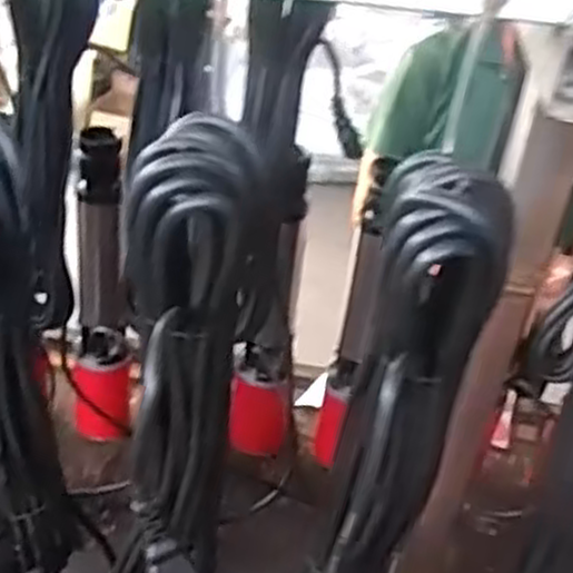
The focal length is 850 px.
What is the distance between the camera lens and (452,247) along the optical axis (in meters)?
0.368

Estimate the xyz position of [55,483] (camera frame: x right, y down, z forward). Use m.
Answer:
(-0.157, 0.133, 0.556)

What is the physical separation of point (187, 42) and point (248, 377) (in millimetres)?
492

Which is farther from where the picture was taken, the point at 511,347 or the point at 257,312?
the point at 257,312

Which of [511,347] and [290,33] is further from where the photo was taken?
[290,33]

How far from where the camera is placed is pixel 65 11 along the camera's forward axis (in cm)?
71.0

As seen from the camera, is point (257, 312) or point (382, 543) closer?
point (382, 543)

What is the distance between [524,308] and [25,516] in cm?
36.9

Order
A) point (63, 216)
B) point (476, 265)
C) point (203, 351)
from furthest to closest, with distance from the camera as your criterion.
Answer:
point (63, 216), point (203, 351), point (476, 265)

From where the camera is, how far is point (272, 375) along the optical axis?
1.076 m

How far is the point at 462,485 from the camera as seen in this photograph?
2.298 feet

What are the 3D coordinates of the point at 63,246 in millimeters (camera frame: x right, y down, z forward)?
(-217, -39, 820)

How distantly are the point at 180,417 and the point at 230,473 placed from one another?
0.700 meters

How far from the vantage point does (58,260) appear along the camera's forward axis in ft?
2.677

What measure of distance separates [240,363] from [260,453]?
0.436 ft

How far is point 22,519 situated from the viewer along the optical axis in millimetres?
548

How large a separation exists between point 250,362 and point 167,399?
0.616 metres

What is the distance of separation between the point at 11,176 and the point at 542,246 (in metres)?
0.345

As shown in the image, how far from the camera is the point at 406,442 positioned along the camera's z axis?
0.451 metres

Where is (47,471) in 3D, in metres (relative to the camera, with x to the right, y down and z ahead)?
(-0.159, 0.123, 0.547)

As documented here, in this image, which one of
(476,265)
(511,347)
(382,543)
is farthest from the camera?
(511,347)

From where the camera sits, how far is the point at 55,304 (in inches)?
32.57

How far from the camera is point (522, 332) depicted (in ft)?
2.013
